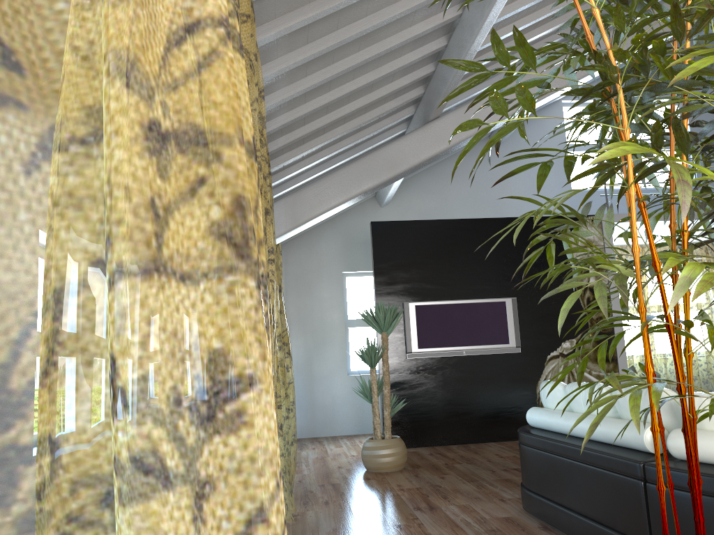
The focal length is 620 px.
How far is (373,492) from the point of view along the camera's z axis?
4.66 meters

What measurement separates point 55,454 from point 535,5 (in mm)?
11461

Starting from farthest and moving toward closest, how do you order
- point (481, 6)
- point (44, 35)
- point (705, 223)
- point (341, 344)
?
1. point (341, 344)
2. point (44, 35)
3. point (481, 6)
4. point (705, 223)

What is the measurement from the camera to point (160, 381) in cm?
1187

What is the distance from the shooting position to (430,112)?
569 centimetres

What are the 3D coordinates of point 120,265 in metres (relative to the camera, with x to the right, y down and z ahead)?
(-4.47, -0.03, 11.71)

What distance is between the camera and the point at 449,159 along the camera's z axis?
30.4 feet

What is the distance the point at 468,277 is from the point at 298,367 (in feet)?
9.13

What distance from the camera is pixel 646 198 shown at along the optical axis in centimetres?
142

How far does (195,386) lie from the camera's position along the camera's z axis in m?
11.9

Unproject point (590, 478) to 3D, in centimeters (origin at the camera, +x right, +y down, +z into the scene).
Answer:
(112, 102, 297)

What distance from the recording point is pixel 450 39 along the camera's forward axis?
4.76 m

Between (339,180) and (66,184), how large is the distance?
27.1ft

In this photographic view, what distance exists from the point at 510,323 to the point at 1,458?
547 cm

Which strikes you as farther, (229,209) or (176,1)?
(229,209)

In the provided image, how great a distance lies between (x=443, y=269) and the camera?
23.8ft

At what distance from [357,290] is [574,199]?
141 inches

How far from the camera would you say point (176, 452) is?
11.4 m

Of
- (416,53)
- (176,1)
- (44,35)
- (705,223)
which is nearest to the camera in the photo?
(705,223)

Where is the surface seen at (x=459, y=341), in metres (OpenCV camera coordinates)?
(1.17, 0.85, 7.09)

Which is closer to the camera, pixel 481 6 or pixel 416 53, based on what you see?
pixel 481 6

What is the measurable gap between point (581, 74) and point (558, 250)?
219 cm
